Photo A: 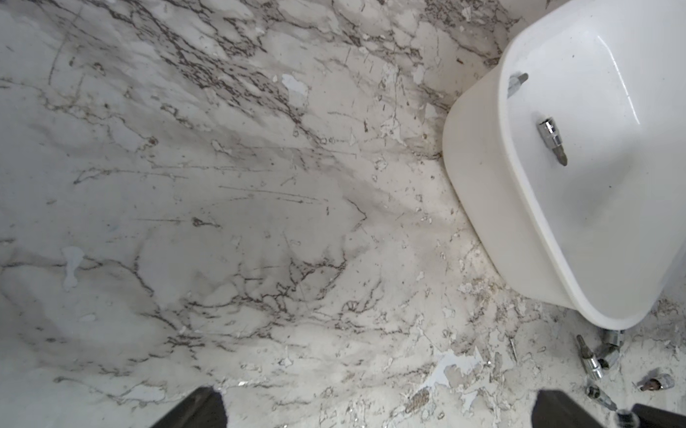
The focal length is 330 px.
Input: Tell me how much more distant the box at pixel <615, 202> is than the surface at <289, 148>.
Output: Roughly 0.084 m farther from the camera.
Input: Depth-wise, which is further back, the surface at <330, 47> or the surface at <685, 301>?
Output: the surface at <685, 301>
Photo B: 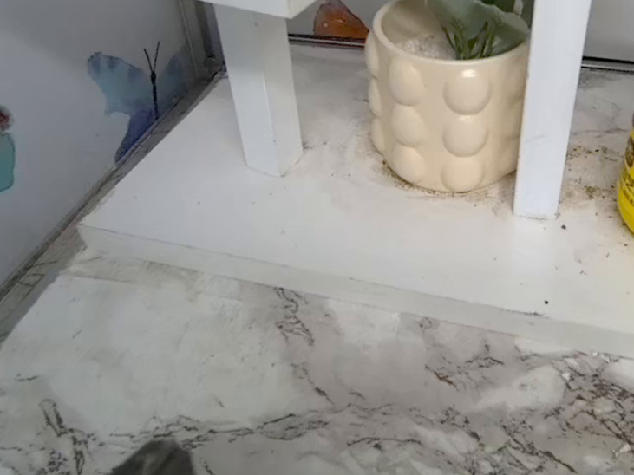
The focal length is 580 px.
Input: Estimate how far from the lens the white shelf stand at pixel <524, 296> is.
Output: 0.270 m, roughly.
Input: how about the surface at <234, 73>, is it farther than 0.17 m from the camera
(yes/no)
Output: yes
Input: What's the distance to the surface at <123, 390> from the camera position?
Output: I'd say 0.289 m.
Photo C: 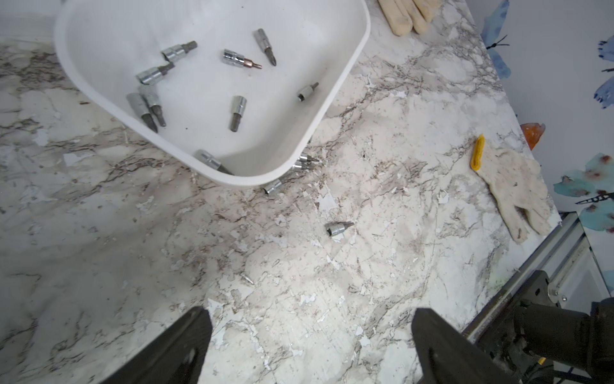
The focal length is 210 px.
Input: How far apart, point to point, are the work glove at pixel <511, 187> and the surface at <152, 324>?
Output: Around 0.524 m.
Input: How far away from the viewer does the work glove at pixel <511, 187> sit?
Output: 0.370 m, roughly.
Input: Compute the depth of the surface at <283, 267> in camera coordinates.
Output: Approximately 0.211 m.
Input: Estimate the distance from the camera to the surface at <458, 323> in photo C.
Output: Maybe 0.280 m.
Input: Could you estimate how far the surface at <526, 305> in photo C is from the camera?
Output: Approximately 0.306 m.
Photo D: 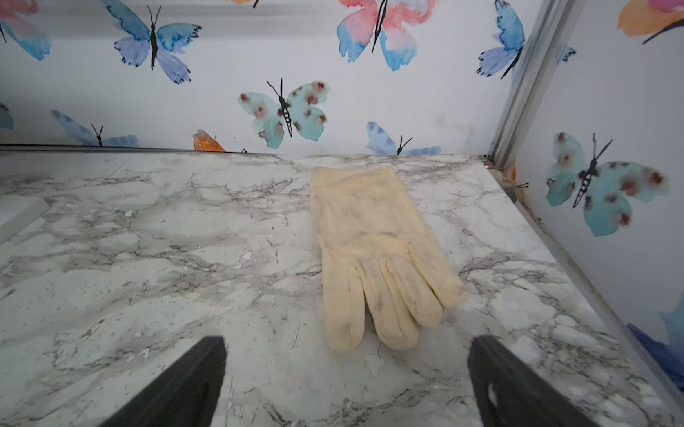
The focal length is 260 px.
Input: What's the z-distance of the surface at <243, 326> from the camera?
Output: Around 0.233 m.
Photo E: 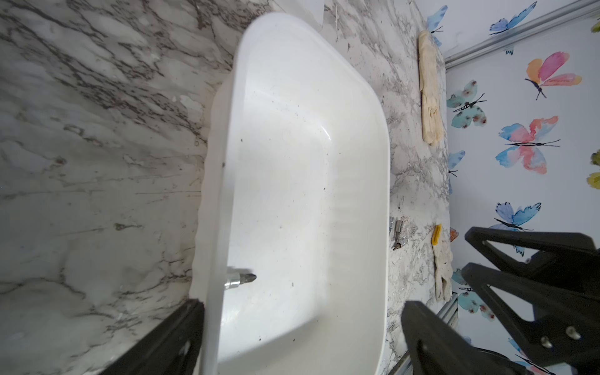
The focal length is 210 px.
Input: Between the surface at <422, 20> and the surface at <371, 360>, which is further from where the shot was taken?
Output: I'd go with the surface at <422, 20>.
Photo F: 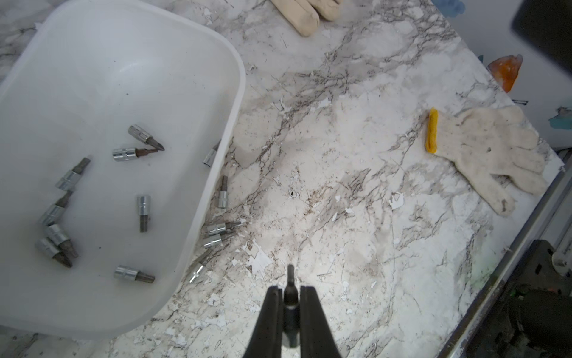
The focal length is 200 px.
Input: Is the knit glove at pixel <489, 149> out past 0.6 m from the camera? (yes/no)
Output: no
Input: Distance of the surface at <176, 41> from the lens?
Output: Depth: 0.197 m.
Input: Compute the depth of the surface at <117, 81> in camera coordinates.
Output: I'd estimate 0.222 m.
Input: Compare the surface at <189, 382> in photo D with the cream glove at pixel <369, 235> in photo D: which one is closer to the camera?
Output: The surface at <189, 382> in photo D, it seems.
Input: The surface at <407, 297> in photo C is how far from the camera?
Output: Its depth is about 0.258 m.
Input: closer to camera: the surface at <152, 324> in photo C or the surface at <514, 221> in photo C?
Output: The surface at <152, 324> in photo C is closer.
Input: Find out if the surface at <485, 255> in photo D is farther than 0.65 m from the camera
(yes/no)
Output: no
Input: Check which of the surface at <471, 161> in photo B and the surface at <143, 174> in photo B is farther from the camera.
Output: I think the surface at <143, 174> in photo B.
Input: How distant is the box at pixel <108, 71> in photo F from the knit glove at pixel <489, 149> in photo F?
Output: approx 0.515 m
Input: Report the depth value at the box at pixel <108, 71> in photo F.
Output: Somewhere near 0.222 m.
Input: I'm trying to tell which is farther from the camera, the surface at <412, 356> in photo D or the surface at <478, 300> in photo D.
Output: The surface at <478, 300> in photo D is deeper.
